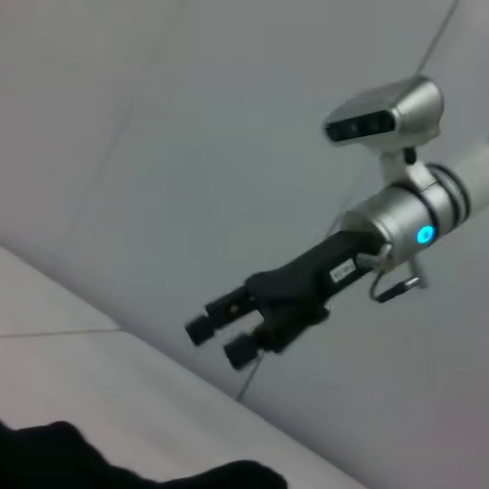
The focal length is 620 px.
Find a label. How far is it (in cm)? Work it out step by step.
Pixel: (347, 266)
Endpoints: (331, 278), (354, 264)
Size in pixels = √((354 - 331)² + (278 - 264)²) = 27 px
True size ≈ 2.4 cm
Depth = focal length × true size / size in pixels = 620 × 2.4 / 27 = 55.1 cm
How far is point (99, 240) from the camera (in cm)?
101.1
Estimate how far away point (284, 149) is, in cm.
92.6
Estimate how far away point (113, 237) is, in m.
1.004
